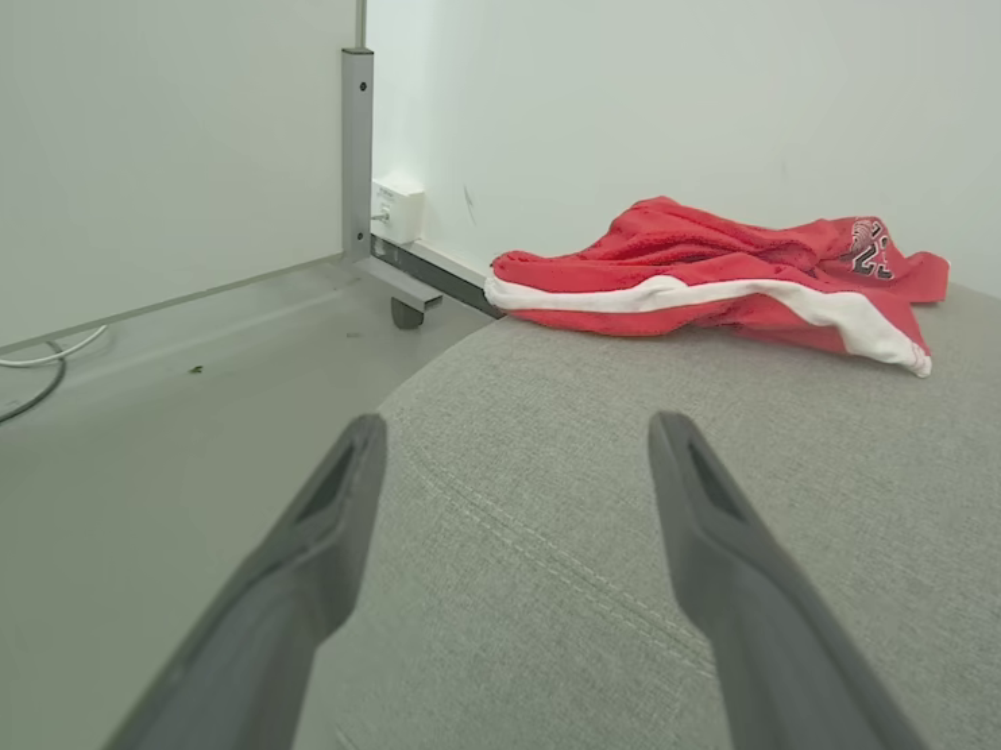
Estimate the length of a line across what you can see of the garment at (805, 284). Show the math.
Actual size ≈ 25.4 cm
Edge pixels: (573, 254), (937, 302)
Apparent size = sqrt((937 - 573)^2 + (302 - 254)^2) = 367 px
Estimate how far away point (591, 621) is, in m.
0.25
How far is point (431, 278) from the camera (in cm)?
109.7
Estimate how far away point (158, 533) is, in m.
0.62
